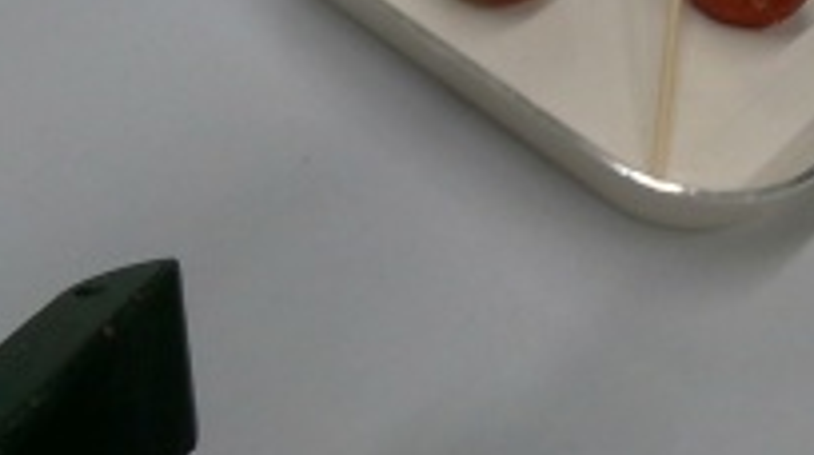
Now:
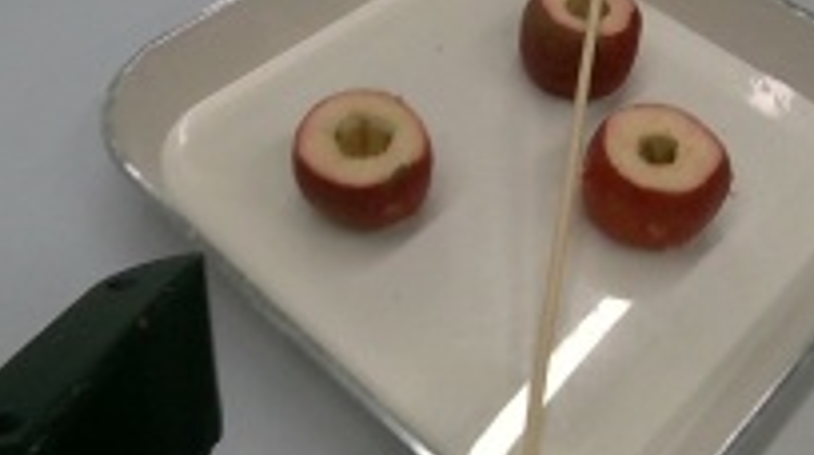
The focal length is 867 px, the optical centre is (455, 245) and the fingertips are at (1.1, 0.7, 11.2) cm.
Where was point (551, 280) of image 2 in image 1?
[665, 48]
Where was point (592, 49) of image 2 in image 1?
out of view
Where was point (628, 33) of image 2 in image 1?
out of view
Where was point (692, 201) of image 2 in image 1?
out of view
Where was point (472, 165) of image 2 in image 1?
out of view
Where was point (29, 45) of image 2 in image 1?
out of view
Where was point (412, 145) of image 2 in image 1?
out of view
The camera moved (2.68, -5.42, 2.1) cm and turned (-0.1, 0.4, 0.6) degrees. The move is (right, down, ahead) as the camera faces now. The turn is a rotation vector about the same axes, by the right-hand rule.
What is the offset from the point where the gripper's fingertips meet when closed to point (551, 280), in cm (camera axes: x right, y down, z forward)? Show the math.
In image 1: (665, 48)
Lens distortion: small
Without the rotation = (665, 48) rotated by (0.1, -0.4, -0.6) degrees = (657, 45)
Shift in y = 45 - 280 = -235 px
Pixels from centre = 45 - 245 = -200 px
Depth = (focal length * move down - pixels from centre * move ahead) / shift = (867 * (-5.42) - (-200) * 2.1) / (-235) = (-4699.14 - (-420)) / (-235) = -4279.14 / (-235) = 18.2 cm
Right of the camera = (x - centre x) * depth / focal length = (551 - 455) * 18.2 / 867 = 2.0 cm
Down from the camera = (y - centre y) * depth / focal length = (280 - 245) * 18.2 / 867 = 0.7 cm
Offset = (right, down, depth) - fingertips = (2.0, 0.7, 18.2) - (1.1, 0.7, 11.2) = (0.9, 0.0, 7.0) cm
Is that point where the fingertips would close? no
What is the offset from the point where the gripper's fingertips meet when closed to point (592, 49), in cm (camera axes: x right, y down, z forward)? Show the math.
In image 1: out of view, so can't triangulate
Depth by eye ≈ 19.8 cm
Right of the camera = (x - centre x) * depth / focal length = (592 - 455) * 19.8 / 867 = 3.1 cm
Down from the camera = (y - centre y) * depth / focal length = (49 - 245) * 19.8 / 867 = -4.5 cm
Offset = (right, down, depth) - fingertips = (3.1, -4.5, 19.8) - (1.1, 0.7, 11.2) = (2.0, -5.2, 8.6) cm
Is that point where the fingertips would close? no
